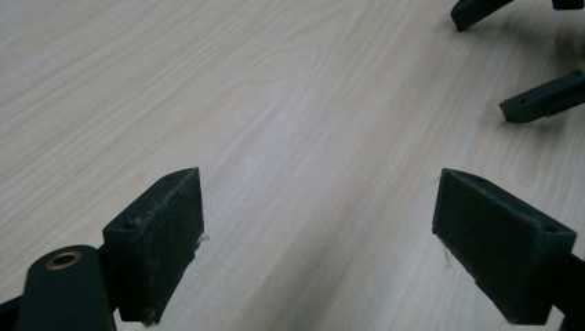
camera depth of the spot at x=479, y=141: 0.193 meters
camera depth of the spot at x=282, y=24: 0.246 meters
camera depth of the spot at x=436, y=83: 0.218 meters
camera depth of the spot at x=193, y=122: 0.193 meters
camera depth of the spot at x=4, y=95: 0.199 meters
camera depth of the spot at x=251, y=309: 0.141 meters
